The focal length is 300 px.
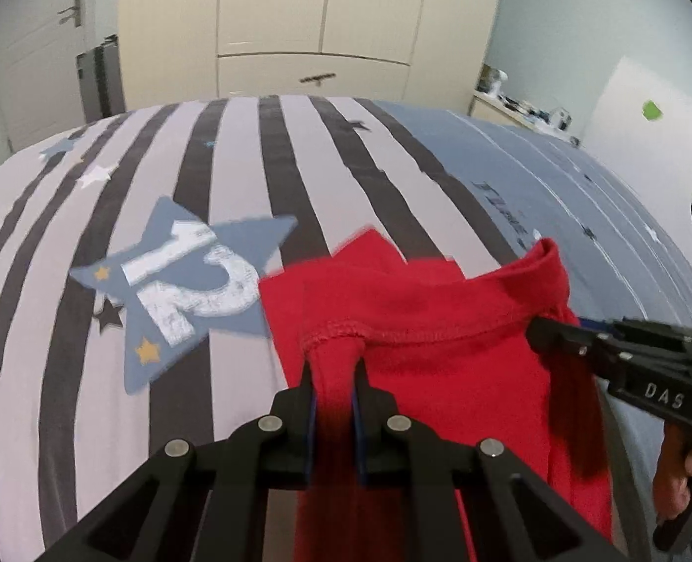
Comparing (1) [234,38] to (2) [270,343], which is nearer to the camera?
(2) [270,343]

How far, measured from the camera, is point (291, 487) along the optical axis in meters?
0.07

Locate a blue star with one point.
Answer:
(183, 286)

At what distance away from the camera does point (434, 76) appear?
44.47 inches

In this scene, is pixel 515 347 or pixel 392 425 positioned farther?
pixel 515 347

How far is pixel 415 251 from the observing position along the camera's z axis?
22.4 centimetres

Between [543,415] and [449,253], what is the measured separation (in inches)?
5.53

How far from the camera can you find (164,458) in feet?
0.19

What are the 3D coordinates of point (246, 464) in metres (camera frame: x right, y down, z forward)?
(-0.023, 0.044, 0.060)

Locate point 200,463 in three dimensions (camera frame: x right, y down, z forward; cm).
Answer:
(-3.7, 4.8, 6.2)

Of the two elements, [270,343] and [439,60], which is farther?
[439,60]

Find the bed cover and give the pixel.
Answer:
[253, 167]

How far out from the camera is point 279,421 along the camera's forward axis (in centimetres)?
7.7

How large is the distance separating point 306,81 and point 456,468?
1350mm

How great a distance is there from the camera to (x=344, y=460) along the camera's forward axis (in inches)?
3.69

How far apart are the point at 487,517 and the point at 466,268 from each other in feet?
0.63

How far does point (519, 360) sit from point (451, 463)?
0.11m

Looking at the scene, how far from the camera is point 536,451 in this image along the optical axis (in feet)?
0.40

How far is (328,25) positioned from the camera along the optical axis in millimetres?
899
